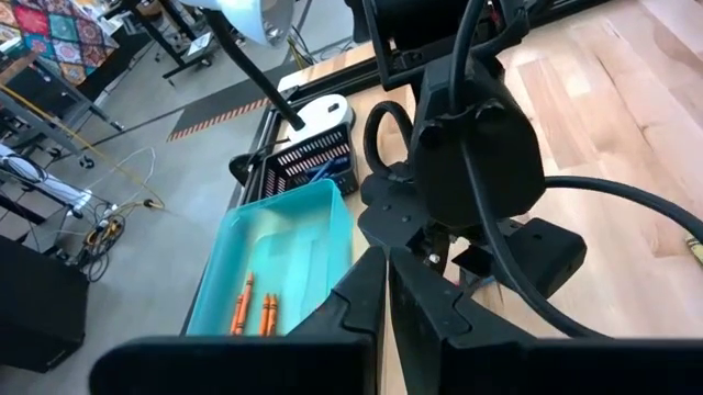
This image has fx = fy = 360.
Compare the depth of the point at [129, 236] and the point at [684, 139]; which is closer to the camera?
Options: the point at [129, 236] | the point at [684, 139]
the point at [684, 139]

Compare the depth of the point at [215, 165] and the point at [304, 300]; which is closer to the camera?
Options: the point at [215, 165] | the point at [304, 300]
the point at [304, 300]

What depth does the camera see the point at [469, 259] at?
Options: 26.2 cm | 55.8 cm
26.2 cm

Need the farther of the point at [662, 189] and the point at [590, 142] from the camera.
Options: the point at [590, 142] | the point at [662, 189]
the point at [590, 142]

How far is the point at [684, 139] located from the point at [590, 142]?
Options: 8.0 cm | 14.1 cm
8.0 cm

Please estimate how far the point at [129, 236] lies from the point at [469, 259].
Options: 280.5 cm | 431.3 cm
280.5 cm

